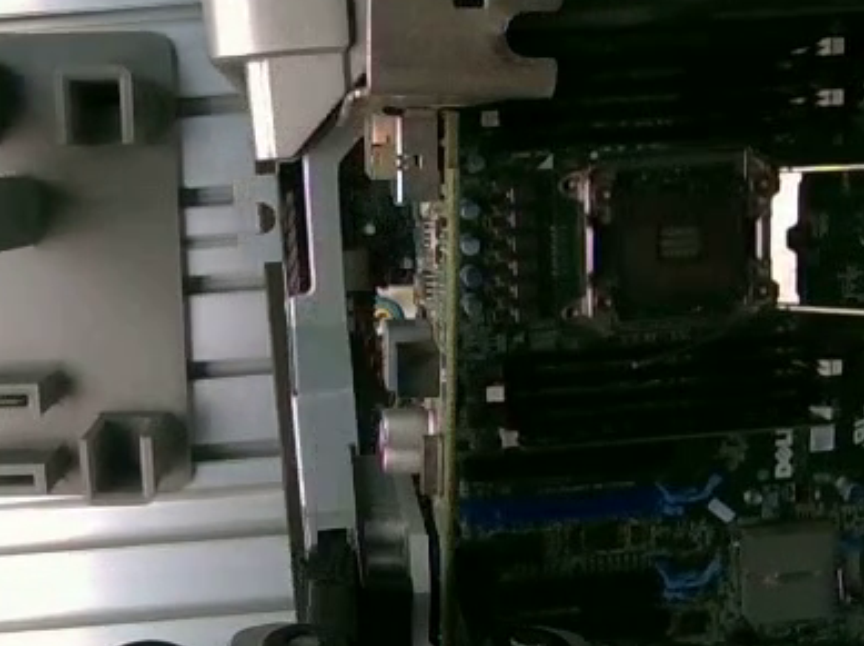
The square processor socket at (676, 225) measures 7.8 cm across.
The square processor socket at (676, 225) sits 37.9 cm from the camera.
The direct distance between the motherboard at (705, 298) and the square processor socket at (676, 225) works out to 3.6 cm.
